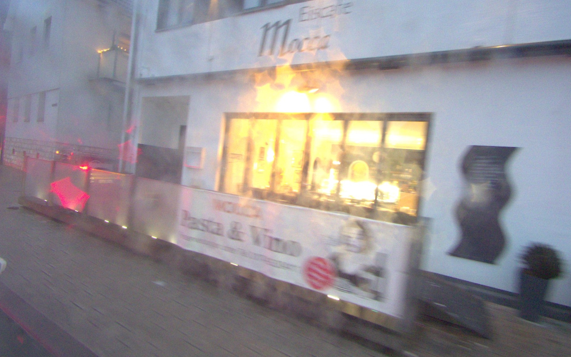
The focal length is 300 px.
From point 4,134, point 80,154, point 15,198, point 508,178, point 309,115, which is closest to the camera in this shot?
point 508,178

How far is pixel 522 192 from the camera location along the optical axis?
13.3ft

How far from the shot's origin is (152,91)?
8.13m

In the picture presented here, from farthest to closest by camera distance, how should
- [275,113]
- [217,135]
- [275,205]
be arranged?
1. [217,135]
2. [275,113]
3. [275,205]

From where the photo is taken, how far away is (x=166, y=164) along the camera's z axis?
9128 mm

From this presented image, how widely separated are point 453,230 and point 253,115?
4.30 metres

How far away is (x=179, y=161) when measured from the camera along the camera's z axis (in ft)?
29.6

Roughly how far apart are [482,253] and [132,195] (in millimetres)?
5255

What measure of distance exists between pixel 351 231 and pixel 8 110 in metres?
20.2

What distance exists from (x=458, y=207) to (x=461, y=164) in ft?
1.99

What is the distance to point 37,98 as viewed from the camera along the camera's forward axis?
1283 centimetres

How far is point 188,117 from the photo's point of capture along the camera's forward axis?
8868mm

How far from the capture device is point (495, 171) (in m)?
4.17

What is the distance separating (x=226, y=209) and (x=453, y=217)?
3.33 m

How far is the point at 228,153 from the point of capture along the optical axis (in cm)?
687

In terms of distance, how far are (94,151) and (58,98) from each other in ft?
7.26

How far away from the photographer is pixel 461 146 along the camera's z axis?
174 inches

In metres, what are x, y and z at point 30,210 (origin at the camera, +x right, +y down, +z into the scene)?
(-5.59, 0.67, 6.58)

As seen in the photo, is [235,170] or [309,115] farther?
[235,170]

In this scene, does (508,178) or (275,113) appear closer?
(508,178)

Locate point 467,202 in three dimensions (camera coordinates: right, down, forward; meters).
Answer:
(2.64, 0.33, 4.33)

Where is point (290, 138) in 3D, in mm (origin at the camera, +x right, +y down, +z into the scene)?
(162, -1456, 11399)

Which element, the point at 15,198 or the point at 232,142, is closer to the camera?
the point at 232,142
